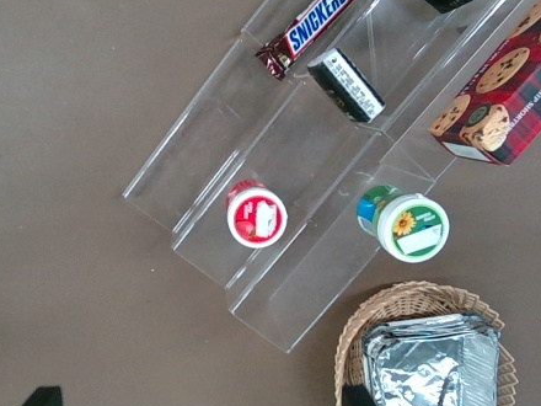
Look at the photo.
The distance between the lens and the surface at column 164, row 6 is 0.55 meters.
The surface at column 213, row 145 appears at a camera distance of 0.59 meters.
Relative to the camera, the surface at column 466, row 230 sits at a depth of 0.65 meters.
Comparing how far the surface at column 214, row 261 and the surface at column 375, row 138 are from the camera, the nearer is the surface at column 375, row 138.
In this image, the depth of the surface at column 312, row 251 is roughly 0.57 meters.
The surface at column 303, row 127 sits 0.60 meters from the camera.
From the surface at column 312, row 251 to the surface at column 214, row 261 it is 0.13 meters.
